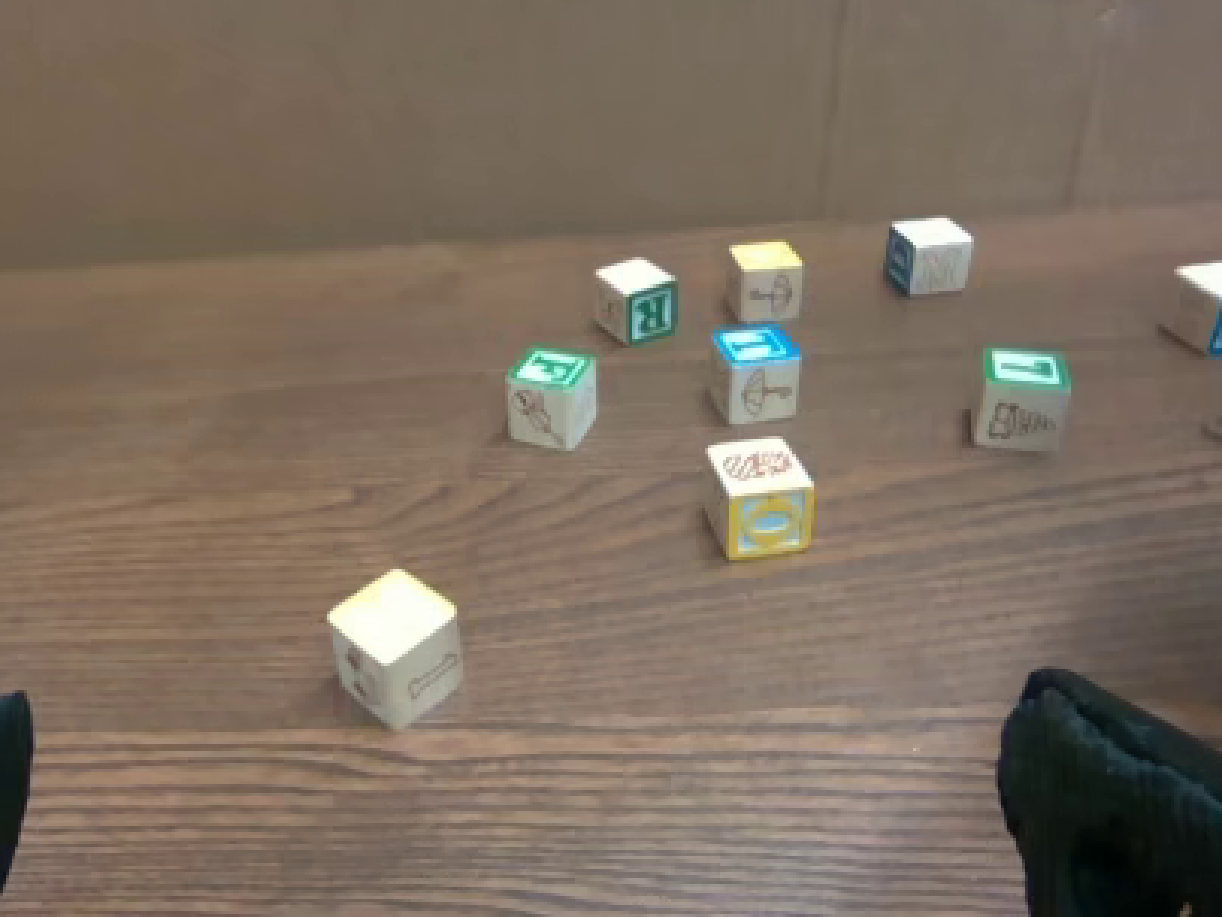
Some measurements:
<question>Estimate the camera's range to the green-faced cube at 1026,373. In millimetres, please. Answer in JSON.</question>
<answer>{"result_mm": 385}</answer>
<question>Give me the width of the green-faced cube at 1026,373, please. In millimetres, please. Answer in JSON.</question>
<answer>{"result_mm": 33}</answer>
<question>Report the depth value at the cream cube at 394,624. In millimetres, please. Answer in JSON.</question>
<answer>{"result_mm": 296}</answer>
